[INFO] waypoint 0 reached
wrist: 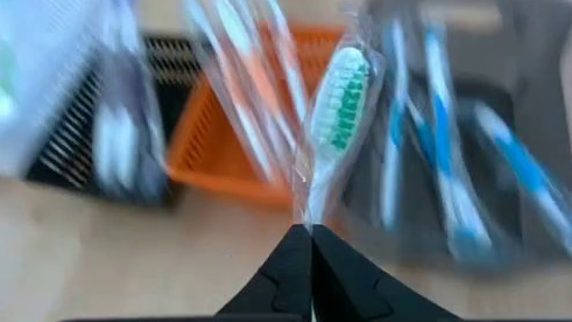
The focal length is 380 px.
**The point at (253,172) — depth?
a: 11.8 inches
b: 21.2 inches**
a

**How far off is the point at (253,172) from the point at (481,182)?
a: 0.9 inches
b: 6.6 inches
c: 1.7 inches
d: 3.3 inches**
b

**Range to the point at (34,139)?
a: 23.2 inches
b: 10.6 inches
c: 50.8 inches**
b

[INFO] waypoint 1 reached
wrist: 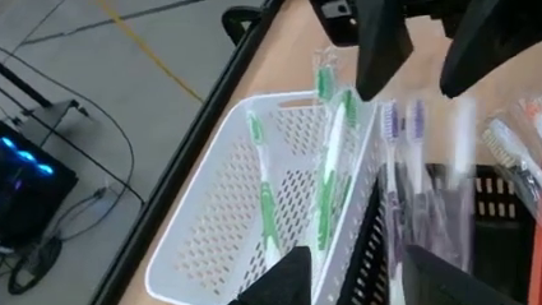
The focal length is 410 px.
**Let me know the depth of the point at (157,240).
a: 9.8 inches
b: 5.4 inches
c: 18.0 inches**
c

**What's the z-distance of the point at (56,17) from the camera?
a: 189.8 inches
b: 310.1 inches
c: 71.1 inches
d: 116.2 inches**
a

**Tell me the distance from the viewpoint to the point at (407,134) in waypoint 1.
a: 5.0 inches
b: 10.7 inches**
b

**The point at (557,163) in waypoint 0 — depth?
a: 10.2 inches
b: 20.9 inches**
a

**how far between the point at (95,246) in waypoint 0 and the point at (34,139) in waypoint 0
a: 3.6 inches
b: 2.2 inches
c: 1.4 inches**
a

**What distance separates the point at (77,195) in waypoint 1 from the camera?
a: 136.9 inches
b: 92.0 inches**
b

